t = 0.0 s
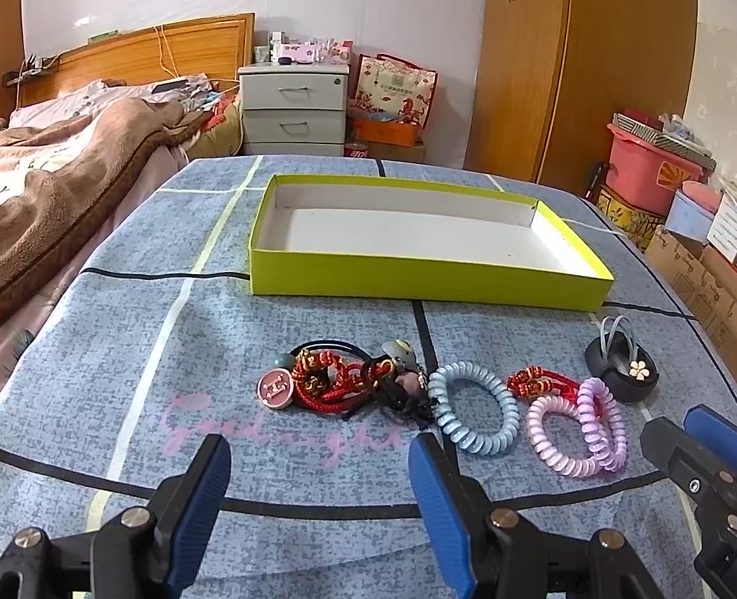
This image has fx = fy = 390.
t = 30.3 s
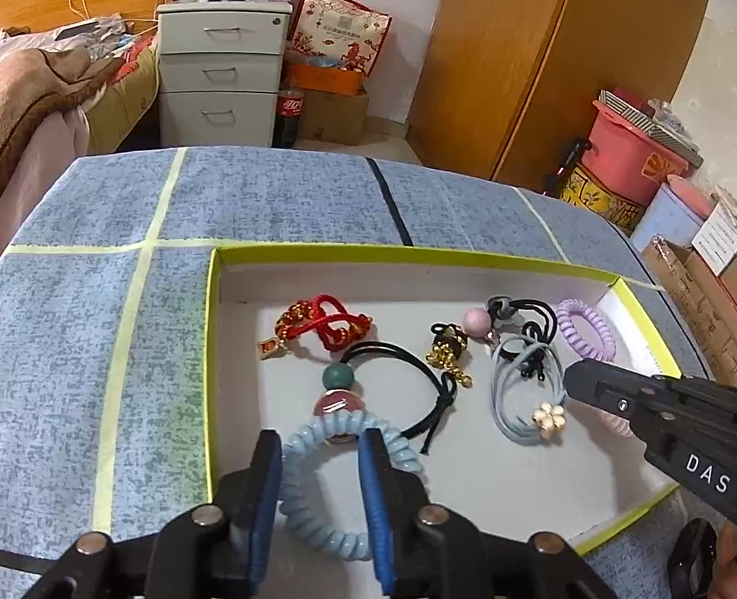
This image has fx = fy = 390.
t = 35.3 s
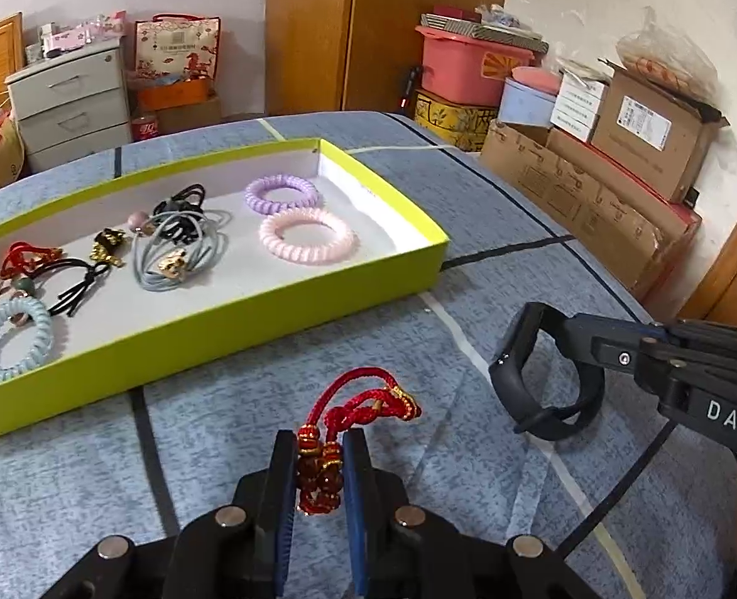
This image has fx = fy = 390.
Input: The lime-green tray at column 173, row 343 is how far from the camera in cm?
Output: Roughly 13.7 cm
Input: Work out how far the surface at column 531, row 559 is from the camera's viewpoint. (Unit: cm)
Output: Roughly 5.9 cm
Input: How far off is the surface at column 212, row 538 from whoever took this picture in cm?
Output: Roughly 6.0 cm
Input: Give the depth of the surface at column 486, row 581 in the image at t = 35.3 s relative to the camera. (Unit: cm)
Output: Roughly 6.1 cm
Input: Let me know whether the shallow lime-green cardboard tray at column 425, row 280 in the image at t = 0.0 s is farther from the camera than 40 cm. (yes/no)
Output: No
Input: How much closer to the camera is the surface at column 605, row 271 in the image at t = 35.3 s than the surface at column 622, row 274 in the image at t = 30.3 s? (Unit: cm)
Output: 4.9 cm
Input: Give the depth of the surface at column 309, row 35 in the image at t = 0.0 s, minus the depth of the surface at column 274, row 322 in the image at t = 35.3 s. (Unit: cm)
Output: 132.8 cm
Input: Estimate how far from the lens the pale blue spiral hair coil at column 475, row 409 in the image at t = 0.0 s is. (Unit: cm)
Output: Roughly 19.3 cm
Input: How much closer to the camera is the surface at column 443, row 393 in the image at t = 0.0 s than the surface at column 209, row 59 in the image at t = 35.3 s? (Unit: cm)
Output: 106.7 cm
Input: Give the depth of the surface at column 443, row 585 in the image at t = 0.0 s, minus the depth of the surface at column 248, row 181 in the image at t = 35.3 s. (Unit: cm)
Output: -14.9 cm
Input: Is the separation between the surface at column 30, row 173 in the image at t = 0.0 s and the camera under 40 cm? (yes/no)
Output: No
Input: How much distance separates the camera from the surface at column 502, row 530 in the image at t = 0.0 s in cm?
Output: Roughly 7.0 cm
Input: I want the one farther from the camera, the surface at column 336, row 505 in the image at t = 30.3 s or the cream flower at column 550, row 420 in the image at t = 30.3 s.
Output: The cream flower at column 550, row 420 in the image at t = 30.3 s
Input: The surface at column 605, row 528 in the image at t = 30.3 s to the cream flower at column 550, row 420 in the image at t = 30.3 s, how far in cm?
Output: Roughly 6.2 cm
